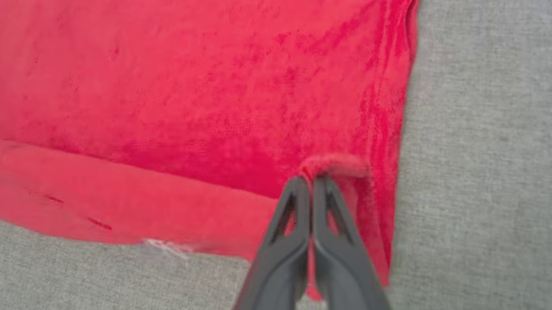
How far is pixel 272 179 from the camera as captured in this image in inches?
7.13

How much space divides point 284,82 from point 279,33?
1.30 inches

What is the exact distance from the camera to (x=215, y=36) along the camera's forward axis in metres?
0.23

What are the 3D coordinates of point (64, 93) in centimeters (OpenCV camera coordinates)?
(-13.5, -3.9, 24.8)

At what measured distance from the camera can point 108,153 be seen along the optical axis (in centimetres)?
22.0

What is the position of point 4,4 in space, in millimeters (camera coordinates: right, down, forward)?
(-213, -118, 306)

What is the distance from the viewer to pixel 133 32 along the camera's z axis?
0.25 m

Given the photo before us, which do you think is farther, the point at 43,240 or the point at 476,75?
the point at 43,240

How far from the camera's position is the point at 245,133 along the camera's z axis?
195 mm

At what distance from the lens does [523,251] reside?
0.464 ft

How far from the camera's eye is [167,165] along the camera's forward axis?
0.20 meters

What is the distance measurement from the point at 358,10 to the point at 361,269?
166 millimetres

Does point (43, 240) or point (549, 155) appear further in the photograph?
point (43, 240)

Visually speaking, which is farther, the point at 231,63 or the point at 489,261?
the point at 231,63

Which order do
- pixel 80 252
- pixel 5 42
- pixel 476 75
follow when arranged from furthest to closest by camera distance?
pixel 5 42, pixel 80 252, pixel 476 75

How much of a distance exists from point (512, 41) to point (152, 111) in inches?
7.64

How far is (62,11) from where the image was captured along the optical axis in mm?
280

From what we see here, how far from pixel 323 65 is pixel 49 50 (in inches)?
7.73

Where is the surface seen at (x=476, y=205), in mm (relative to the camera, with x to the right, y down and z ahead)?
(85, 22, 152)

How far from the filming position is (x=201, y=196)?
6.28 inches

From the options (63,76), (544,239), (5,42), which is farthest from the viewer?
(5,42)

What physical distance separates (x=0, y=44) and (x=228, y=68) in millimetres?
194

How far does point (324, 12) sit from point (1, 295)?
24.0 centimetres
